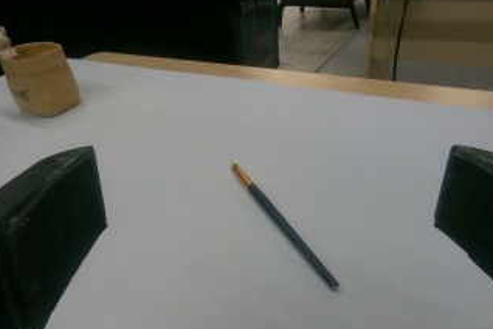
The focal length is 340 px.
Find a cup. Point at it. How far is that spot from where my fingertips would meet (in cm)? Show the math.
Where the fingertips would meet: at (272, 185), depth: about 11.2 cm
Cup: at (42, 84), depth: about 41.1 cm
Forward = object depth - fingertip depth = 41.1 - 11.2 = 29.9 cm
Right of the fingertips: about -25.8 cm
Down from the fingertips: about -10.6 cm
Total distance = sqrt(forward^2 + right^2 + down^2) = sqrt(29.9^2 + (-25.8)^2 + (-10.6)^2) = 40.9 cm
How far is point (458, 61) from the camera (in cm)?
134.8
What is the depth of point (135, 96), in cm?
46.6
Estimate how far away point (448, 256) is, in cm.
20.9
